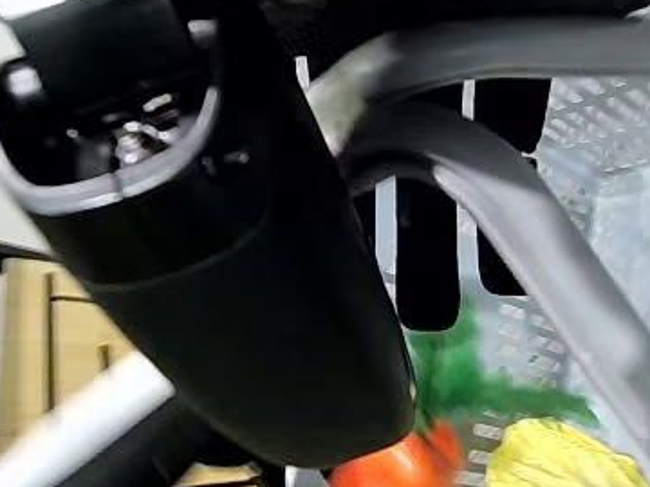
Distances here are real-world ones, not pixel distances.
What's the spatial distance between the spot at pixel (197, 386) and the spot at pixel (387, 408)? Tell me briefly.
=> Best guess: 31 millimeters.
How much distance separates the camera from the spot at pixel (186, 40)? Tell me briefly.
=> It's about 53 millimeters away.
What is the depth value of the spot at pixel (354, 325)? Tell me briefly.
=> That's 74 millimeters.
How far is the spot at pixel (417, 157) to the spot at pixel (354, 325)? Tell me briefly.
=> Looks like 34 millimeters.
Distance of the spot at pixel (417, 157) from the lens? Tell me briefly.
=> Maybe 92 millimeters.
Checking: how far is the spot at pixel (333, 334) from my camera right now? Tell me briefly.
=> Approximately 72 millimeters.
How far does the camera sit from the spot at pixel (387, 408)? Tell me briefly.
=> Close to 88 millimeters.
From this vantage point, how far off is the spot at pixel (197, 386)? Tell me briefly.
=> About 75 millimeters from the camera.
